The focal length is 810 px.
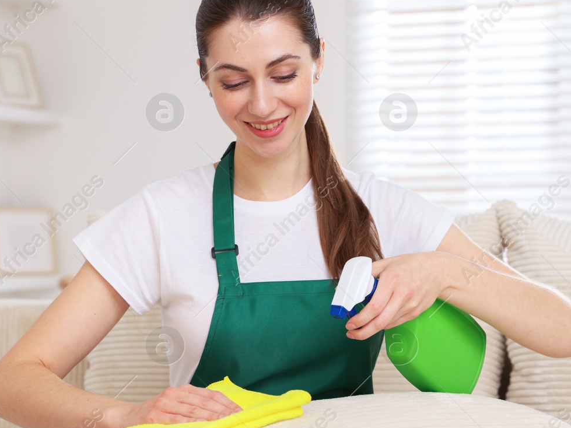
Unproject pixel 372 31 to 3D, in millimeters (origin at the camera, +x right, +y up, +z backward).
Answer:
(341, 710, -3160)

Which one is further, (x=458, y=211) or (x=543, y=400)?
(x=458, y=211)

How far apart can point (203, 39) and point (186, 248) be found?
0.32 m

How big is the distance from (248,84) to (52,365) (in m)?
0.48

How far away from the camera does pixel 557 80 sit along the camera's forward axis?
2981 millimetres

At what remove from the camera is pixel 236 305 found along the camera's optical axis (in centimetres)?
118

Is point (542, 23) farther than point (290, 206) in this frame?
Yes

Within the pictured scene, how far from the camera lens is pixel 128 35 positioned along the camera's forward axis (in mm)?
3360

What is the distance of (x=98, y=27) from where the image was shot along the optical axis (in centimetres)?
341

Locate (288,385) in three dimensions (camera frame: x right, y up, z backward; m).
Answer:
(0.00, -0.25, -1.18)

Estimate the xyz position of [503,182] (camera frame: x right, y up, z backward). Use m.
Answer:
(0.82, 0.12, -3.02)

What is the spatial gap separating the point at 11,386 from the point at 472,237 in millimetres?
799

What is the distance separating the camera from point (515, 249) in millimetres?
1406

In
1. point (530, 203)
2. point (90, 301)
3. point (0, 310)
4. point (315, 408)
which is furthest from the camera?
point (530, 203)

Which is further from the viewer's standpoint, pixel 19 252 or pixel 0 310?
pixel 19 252

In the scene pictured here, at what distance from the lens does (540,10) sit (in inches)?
119

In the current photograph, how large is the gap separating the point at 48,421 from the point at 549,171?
2.40 meters

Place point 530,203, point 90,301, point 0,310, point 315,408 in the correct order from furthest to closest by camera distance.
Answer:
point 530,203 > point 0,310 > point 90,301 > point 315,408

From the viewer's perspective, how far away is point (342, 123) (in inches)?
125

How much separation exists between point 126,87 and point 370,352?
2.39 meters

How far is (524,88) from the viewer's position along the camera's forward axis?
119 inches

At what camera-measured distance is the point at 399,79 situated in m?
3.14

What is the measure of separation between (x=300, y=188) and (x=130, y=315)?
39 centimetres
